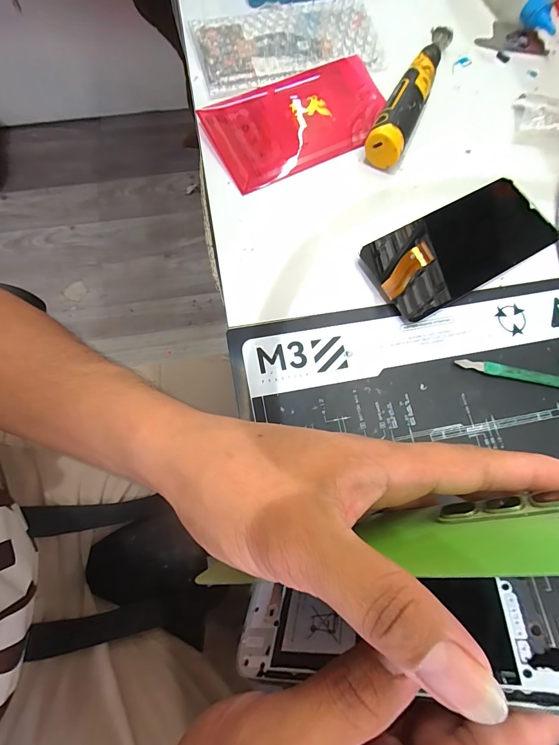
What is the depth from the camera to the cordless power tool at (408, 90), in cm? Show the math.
Edges: (440, 26), (374, 168)
Actual span across the view ≈ 13.7 cm
Span in pixels = sqrt((440 - 374)^2 + (168 - 26)^2) = 157 px
Focal length ≈ 360 px
Distance = focal length * actual span / span in pixels = 360 * 13.7 / 157 = 31.4 cm
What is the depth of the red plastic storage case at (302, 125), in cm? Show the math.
Edges: (216, 156), (377, 88)
Actual span across the view ≈ 15.1 cm
Span in pixels = sqrt((377 - 216)^2 + (156 - 88)^2) = 175 px
Distance = focal length * actual span / span in pixels = 360 * 15.1 / 175 = 31.1 cm
